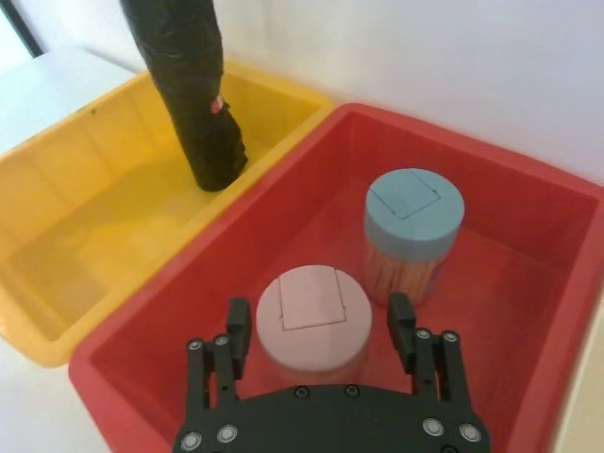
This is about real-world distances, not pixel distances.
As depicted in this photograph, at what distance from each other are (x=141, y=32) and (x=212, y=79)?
5.1cm

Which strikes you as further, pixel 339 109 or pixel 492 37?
pixel 339 109

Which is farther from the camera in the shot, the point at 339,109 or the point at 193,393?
the point at 339,109

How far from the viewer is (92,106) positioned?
0.995 ft

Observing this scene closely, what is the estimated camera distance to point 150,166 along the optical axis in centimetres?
35.6

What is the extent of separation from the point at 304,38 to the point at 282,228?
15.1cm

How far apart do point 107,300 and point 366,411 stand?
144 mm

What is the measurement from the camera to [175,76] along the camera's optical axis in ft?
0.787

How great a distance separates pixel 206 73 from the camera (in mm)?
244

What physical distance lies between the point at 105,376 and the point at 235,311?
0.219ft

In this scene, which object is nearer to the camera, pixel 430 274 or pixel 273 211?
pixel 430 274

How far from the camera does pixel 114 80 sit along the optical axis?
0.468 m

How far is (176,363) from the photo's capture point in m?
0.227

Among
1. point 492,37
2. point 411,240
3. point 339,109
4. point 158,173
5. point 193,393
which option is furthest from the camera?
point 158,173

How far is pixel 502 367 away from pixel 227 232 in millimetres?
180

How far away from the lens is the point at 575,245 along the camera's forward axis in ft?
0.653

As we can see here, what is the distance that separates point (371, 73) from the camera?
273mm

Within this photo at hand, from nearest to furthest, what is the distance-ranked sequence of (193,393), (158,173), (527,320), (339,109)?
(193,393), (527,320), (339,109), (158,173)

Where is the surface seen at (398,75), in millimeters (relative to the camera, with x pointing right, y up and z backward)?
(68, 106, -261)

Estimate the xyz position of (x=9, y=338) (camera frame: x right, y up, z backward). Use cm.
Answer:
(-14.3, -5.5, -18.1)

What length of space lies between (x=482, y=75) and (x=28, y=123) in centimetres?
47.0

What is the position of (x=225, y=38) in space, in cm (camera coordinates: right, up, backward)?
(-7.1, 17.3, -34.1)

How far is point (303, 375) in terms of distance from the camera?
14.9 cm
